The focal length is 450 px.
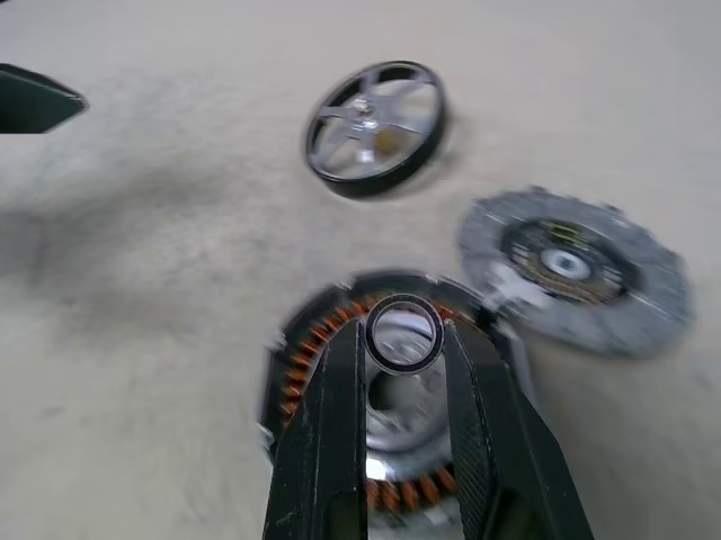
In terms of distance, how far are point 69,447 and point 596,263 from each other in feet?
0.717

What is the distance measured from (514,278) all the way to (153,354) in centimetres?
15.3

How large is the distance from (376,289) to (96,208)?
19.9 cm

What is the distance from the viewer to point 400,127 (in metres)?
0.223

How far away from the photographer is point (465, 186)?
222 mm

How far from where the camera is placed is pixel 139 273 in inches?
8.87

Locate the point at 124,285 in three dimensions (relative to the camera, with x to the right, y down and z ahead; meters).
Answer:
(-0.117, 0.008, 0.223)

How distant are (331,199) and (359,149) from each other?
3.2cm

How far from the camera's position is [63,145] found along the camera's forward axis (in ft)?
1.055

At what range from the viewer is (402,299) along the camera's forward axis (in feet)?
0.366

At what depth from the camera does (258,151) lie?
10.81 inches

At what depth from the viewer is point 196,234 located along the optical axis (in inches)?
9.31

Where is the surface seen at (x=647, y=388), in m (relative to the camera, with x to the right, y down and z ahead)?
(0.098, 0.040, 0.148)

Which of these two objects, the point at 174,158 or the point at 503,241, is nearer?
the point at 503,241

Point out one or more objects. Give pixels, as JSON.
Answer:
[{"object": "small metal ring", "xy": [403, 333]}]

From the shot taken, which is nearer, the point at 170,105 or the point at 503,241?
the point at 503,241

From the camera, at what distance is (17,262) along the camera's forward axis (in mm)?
244

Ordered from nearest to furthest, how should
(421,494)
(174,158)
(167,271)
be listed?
(421,494)
(167,271)
(174,158)
